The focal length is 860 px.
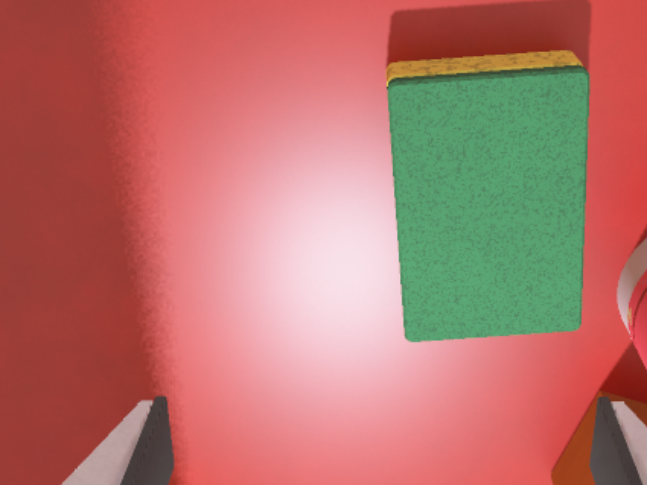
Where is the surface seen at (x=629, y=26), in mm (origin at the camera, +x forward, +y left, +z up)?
(275, -102, 72)

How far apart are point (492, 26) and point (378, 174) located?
65 mm

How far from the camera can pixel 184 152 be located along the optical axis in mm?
304

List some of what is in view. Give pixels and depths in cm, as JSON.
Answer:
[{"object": "sponge", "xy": [489, 193], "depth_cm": 28.0}]

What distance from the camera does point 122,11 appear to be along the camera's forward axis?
0.925ft

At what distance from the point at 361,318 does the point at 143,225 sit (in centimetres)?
8.9

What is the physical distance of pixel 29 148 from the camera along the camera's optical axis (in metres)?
0.306

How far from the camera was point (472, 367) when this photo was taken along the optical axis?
0.342m

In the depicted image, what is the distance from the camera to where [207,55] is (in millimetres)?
287

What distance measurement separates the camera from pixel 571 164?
273 millimetres

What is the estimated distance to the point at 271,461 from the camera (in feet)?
1.211

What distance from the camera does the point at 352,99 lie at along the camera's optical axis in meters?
0.292

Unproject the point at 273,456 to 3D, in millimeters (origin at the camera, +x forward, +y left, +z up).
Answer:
(368, 21, -90)
